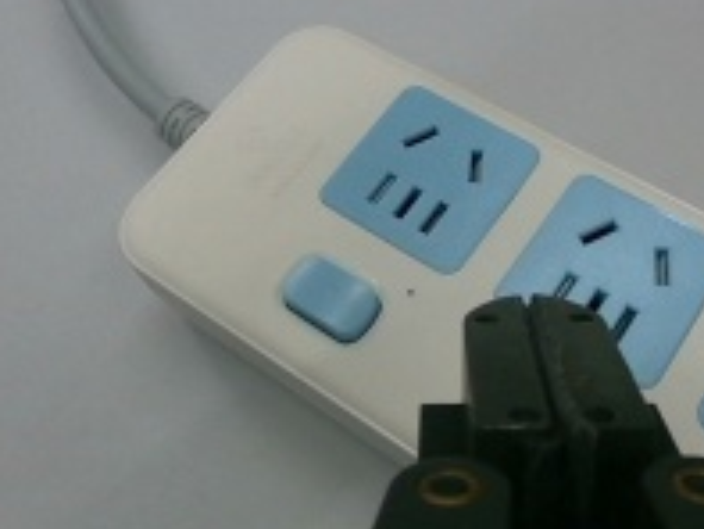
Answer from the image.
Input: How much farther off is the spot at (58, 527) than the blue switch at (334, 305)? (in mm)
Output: ~23 millimeters
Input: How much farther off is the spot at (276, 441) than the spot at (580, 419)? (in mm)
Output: ~95 millimeters
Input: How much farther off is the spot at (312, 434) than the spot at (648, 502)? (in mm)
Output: ~104 millimeters
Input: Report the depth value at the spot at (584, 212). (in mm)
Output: ~148 millimeters
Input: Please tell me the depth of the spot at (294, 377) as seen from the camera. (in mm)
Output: ~147 millimeters
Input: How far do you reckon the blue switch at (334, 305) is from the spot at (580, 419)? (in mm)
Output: ~77 millimeters
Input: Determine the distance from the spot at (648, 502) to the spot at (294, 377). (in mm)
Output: ~90 millimeters
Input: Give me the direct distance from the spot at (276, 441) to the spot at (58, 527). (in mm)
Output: ~48 millimeters
